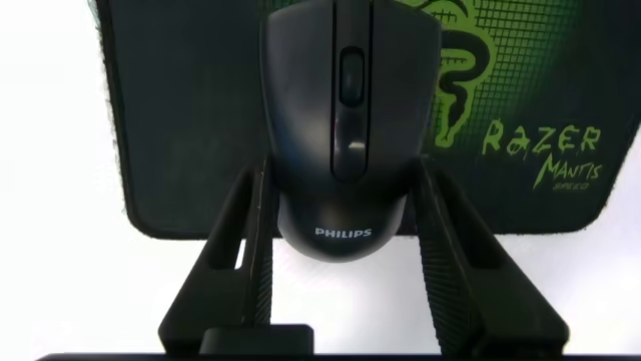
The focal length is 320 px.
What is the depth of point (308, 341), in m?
0.060
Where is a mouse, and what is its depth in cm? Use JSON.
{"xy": [351, 51], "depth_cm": 9.5}
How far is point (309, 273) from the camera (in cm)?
18.9
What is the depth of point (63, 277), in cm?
16.9
